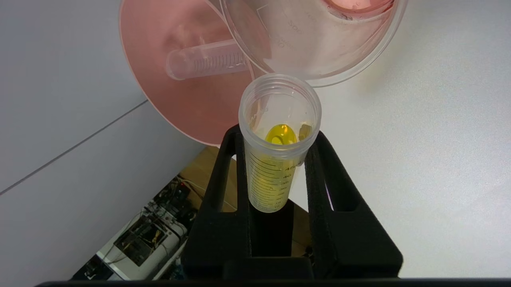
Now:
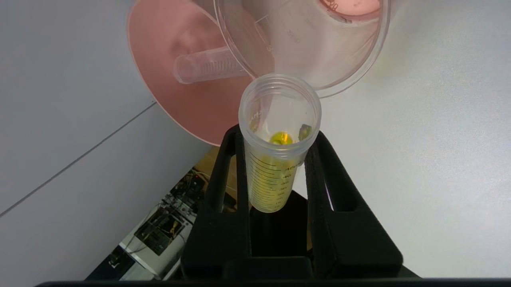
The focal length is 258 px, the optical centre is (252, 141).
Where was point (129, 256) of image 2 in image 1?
[107, 267]
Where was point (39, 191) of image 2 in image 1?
[11, 192]
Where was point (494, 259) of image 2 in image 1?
[486, 265]
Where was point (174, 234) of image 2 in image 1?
[156, 244]
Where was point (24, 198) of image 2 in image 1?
out of view
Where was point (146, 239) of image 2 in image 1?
[126, 249]
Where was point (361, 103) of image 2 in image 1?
[359, 104]
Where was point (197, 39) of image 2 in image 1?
[191, 34]
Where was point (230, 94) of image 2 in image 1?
[223, 93]
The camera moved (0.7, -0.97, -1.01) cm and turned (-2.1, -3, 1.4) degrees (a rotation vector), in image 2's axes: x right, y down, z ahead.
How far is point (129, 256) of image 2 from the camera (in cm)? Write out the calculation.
Same point in image 1: (107, 267)
Lens distortion: small
Corrected for the turn = (107, 267) rotated by (2.1, 3, -1.4) degrees = (129, 255)
Disparity in y = 255 - 256 = -1 px, too small to triangulate
Estimated depth: about 247.8 cm
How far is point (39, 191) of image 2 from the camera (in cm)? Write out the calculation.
Same point in image 1: (11, 192)
Lens distortion: small
Corrected for the turn = (11, 192) rotated by (2.1, 3, -1.4) degrees = (38, 186)
Disparity in y = 186 - 191 = -5 px, too small to triangulate
Estimated depth: about 32.7 cm
